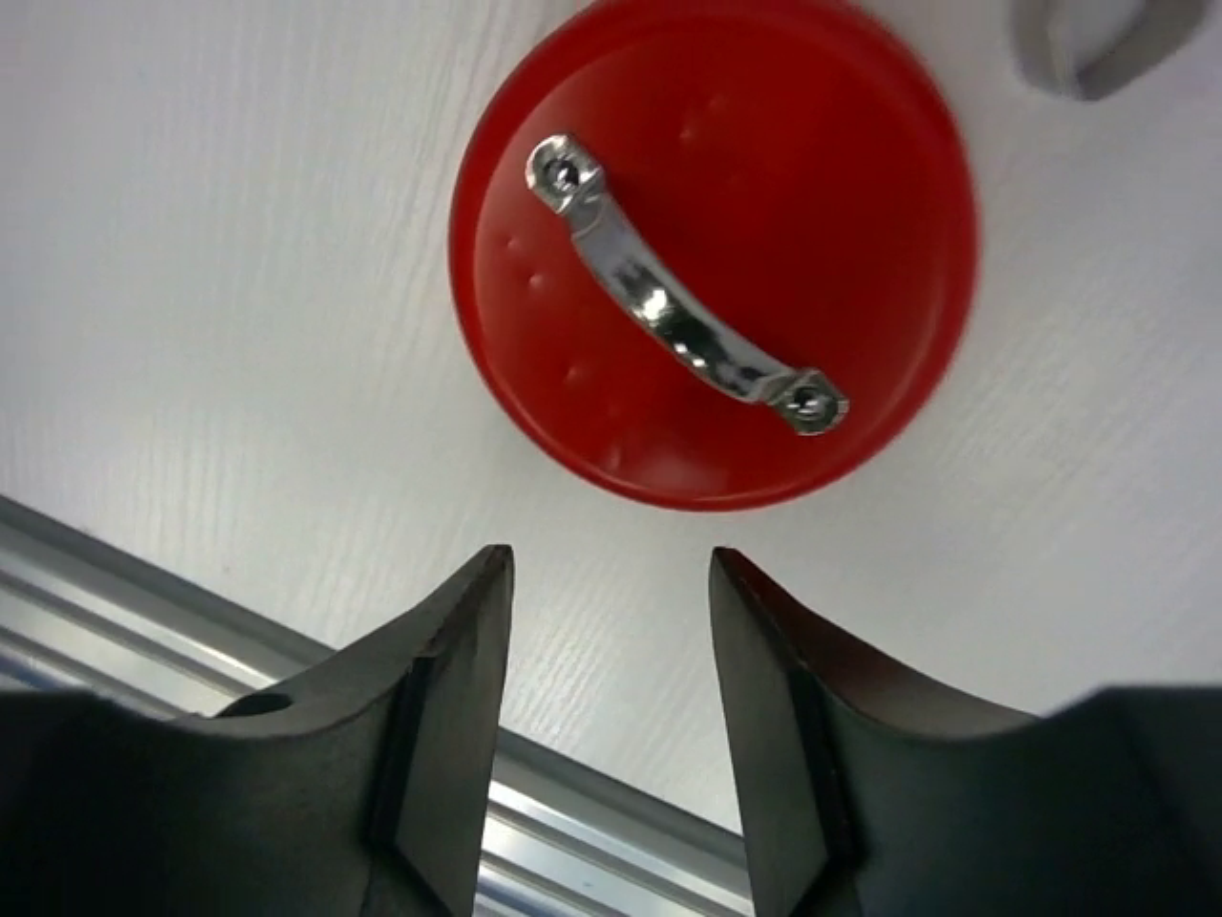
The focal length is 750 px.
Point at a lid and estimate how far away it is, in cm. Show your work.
Pixel: (715, 214)
Edges: (451, 255), (974, 255)
Apparent size = 974 - 451 = 523 px
Real size ≈ 10.4 cm
Distance from the camera = focal length × real size / apparent size = 750 × 10.4 / 523 = 14.9 cm
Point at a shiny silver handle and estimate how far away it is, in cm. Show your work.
Pixel: (566, 176)
Edges: (530, 159), (820, 433)
Apparent size = √((820 - 530)² + (433 - 159)²) = 399 px
Real size ≈ 8.0 cm
Distance from the camera = focal length × real size / apparent size = 750 × 8.0 / 399 = 15.0 cm
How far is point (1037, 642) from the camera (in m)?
0.19
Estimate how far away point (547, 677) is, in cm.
23.3
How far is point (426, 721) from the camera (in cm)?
8.4
